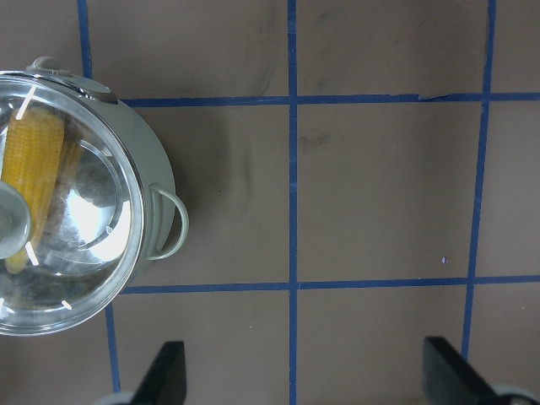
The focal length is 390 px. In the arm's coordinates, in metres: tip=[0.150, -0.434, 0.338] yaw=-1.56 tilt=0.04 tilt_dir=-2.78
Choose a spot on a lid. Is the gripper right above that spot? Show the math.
Lid: at (72, 198)
Where the gripper would land: (278, 213)
Error right in the image ≈ -0.229 m
Error up in the image ≈ 0.029 m
Image right, in the arm's axes = (cos(yaw), sin(yaw)) = (cos(-1.56), sin(-1.56)) = (0.011, -1.000)
Image up, in the arm's axes = (-sin(yaw), cos(yaw)) = (1.000, 0.011)
Move = error right × image right + error up × image up = -0.229 × (0.011, -1.000) + 0.029 × (1.000, 0.011) = (0.026, 0.229) m
Goal = tip + move = (0.150, -0.434) + (0.026, 0.229) = (0.176, -0.205) m
Distance to move = √(0.026² + 0.229²) = 0.230 m
Lined up (within 0.02 m)? 0.230 ≥ 0.02, so no
